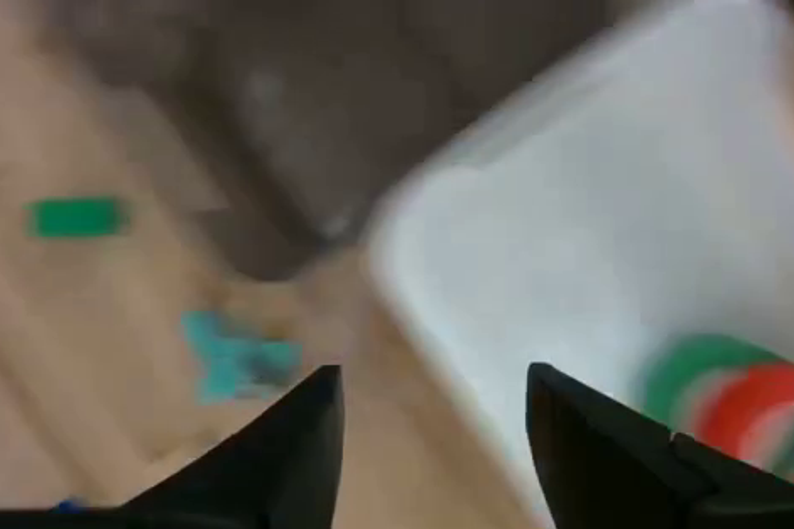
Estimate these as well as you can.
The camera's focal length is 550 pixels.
**Question:** Using clock directions with 12 straight ahead, is the green tape roll seen at 701,370 nearer 3 o'clock or 9 o'clock for someone in front of the camera facing it?
**Answer:** 9 o'clock

**Question:** Would a small rightward step of the gripper, as seen by the wrist camera, shrink its side-to-side gap to the green tape roll seen at 701,370?
**Answer:** yes

